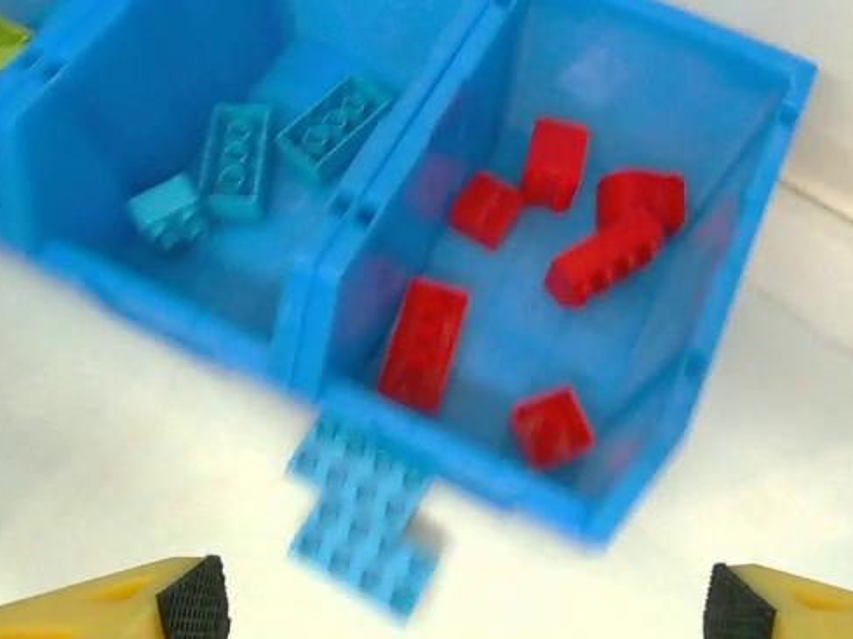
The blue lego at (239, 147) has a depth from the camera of 38.2 centimetres.
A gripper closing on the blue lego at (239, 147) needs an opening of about 3.7 centimetres.
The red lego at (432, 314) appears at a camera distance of 35.3 centimetres.
